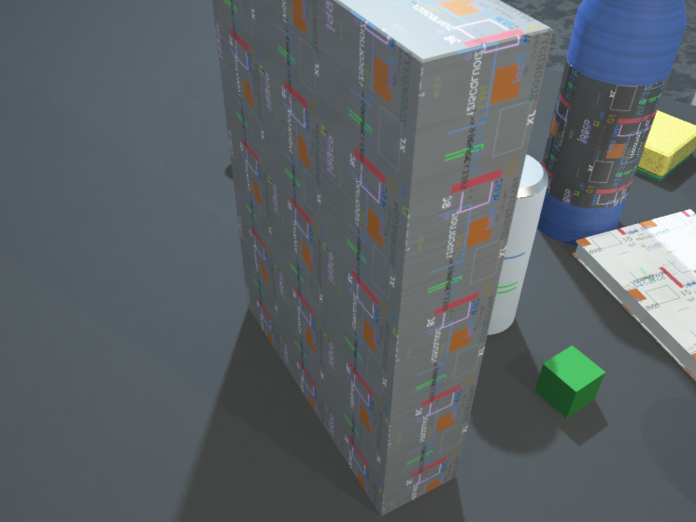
1. Can you tell if the spot at pixel (298,20) is more than 50 centimetres away from the camera?
Nope
2. I'm trying to figure out if the box seen at (378,202) or the cube seen at (569,381) is closer to the camera. Which?
The box
3. Find the distance between the spot at pixel (317,480) and the camera.
42.6 centimetres
4. what depth is the spot at pixel (380,130) at
25.9 centimetres
5. Depth reading at the spot at pixel (38,35)?
90.8 centimetres
6. depth from camera for the spot at pixel (293,319)
43.9 centimetres
7. Compared with the spot at pixel (529,236), is the spot at pixel (86,139) farther from the camera?
Yep
8. how far away is the spot at pixel (38,35) from the cube seen at (569,381)
80.5 centimetres
